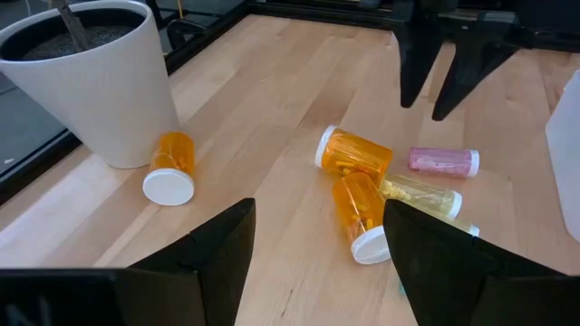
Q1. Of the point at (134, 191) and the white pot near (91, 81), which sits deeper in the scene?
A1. point at (134, 191)

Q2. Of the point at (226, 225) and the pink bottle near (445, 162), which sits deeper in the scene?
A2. pink bottle near (445, 162)

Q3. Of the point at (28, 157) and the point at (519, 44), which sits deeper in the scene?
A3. point at (28, 157)

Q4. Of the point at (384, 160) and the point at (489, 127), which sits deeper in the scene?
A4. point at (489, 127)

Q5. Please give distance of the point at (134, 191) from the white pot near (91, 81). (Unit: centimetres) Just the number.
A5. 11.8

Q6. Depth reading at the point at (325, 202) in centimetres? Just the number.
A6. 28.8

